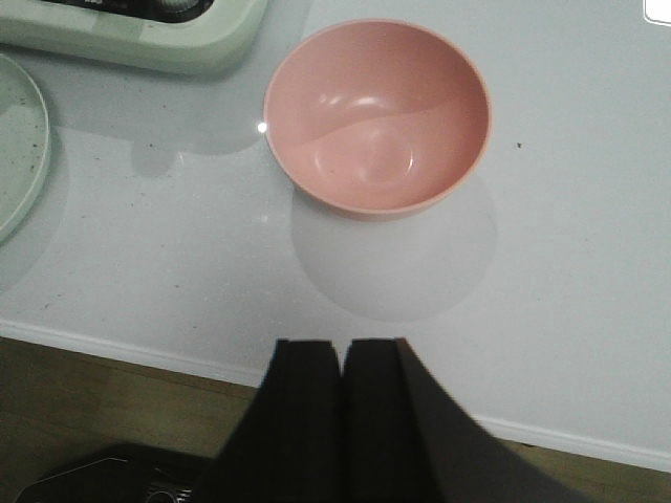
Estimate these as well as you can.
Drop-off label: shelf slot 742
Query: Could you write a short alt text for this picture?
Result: A robot gripper hovers at the edge of a shiny white table holding an empty pink bowl and pale green items.
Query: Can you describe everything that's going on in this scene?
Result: An empty pink bowl sits on a glossy white table, with a pale green round item and part of a pale green object with a dark panel toward the left. Dark gripper fingers reach in from the bottom of the view. Below the table's edge, a brownish floor is visible.
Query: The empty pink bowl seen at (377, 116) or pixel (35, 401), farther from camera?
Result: Looks like pixel (35, 401).
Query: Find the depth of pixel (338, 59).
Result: It's about 33.0 centimeters away.
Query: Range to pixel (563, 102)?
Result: Its depth is about 37.3 centimeters.
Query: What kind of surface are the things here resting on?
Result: A glossy white tabletop
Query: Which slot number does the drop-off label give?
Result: Slot 742
